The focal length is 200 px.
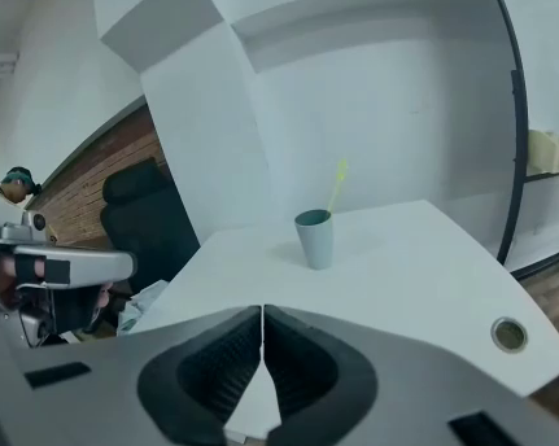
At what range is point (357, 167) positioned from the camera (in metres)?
0.762

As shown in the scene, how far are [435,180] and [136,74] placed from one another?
1.373 meters

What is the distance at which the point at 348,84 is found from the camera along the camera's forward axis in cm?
62.5

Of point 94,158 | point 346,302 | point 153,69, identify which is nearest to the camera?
point 346,302

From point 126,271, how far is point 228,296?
303 millimetres

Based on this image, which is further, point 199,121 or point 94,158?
point 94,158

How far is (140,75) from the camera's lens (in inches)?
21.45

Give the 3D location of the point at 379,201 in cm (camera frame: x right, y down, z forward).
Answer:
(43.4, -8.9, 80.8)

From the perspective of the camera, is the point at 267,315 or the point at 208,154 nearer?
the point at 267,315

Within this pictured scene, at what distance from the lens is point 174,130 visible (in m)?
0.631

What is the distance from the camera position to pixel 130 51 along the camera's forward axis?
1.443ft

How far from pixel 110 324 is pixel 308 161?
3.819ft

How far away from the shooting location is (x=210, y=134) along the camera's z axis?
61.8 centimetres

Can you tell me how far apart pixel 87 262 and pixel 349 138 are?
2.709 feet

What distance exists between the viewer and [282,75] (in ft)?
2.119

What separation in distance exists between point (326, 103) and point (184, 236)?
2.774 ft

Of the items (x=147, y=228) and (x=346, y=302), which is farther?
(x=147, y=228)

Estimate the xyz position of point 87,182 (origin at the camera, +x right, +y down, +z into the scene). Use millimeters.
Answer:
(-1459, -297, 1085)

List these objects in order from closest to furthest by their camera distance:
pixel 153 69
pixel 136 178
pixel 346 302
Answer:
pixel 346 302 < pixel 153 69 < pixel 136 178

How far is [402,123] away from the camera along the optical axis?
65.1cm

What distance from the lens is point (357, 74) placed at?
601 mm

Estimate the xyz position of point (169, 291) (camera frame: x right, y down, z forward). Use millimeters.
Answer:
(-297, 190, 474)

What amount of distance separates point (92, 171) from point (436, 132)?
2.013 m
